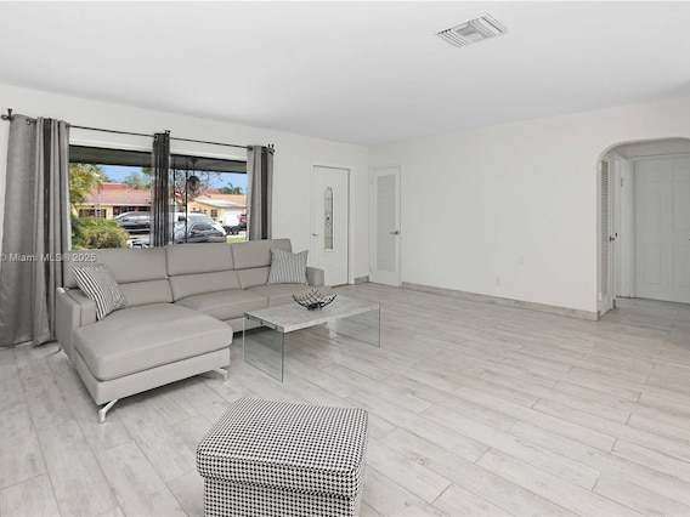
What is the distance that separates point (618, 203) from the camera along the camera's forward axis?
6105 mm

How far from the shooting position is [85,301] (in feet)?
10.1

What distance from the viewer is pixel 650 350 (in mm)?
3850

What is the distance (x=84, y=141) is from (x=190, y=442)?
3.47 meters

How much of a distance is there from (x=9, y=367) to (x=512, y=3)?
176 inches

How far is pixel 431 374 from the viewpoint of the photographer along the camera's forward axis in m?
3.22

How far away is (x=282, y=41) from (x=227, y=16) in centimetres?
46

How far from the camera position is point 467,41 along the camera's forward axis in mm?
2914

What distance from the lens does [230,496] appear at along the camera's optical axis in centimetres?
154

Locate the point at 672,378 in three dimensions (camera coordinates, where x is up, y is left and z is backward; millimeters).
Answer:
(-903, -2466, -3209)

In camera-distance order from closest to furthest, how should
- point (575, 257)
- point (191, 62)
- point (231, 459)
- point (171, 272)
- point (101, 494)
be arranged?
point (231, 459)
point (101, 494)
point (191, 62)
point (171, 272)
point (575, 257)

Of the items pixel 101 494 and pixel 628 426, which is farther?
pixel 628 426

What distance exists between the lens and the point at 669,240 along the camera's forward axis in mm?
5928

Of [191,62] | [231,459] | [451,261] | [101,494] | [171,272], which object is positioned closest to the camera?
[231,459]

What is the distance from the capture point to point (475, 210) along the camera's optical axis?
5.98m

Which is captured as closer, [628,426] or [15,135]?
[628,426]

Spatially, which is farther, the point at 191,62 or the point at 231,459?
the point at 191,62

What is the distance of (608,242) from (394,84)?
3.63 metres

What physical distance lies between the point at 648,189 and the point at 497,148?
2.37 m

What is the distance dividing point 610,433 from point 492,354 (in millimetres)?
1327

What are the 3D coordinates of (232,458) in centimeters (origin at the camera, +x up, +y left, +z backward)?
(-73, 41, -148)

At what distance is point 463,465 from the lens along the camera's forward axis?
205 centimetres

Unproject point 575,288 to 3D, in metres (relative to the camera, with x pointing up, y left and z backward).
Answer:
(-0.36, -2.79, -5.11)
